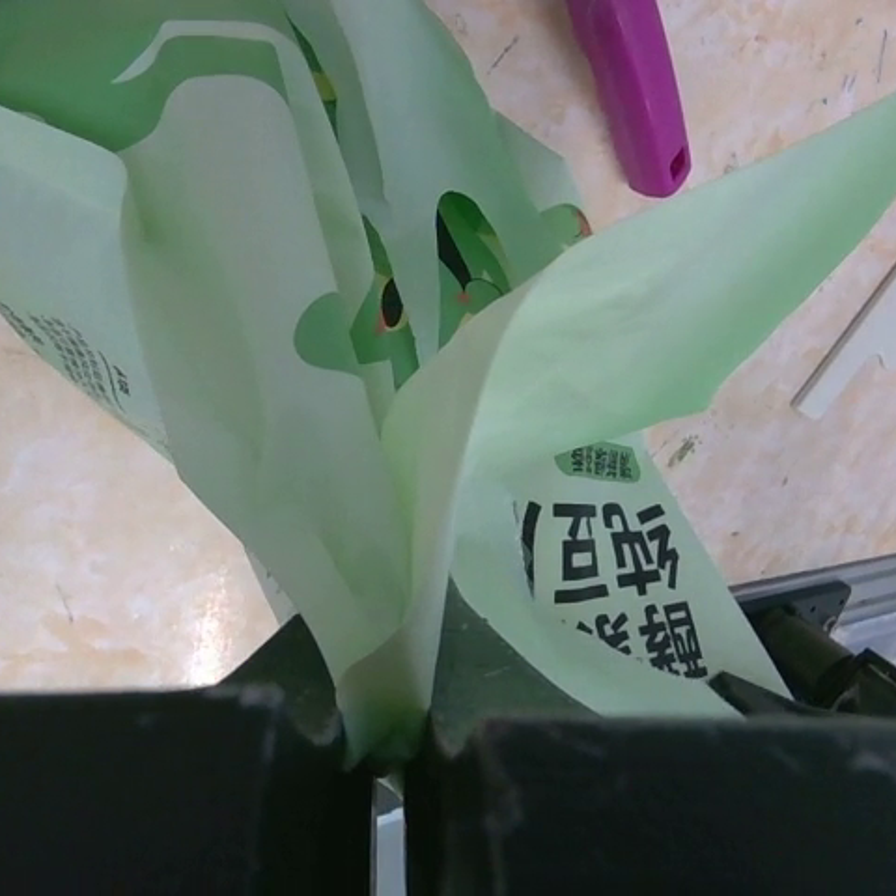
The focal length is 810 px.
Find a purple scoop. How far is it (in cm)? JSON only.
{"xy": [639, 64], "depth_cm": 28.4}
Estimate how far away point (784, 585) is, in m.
0.61
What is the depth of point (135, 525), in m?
0.31
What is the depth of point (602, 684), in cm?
17.9
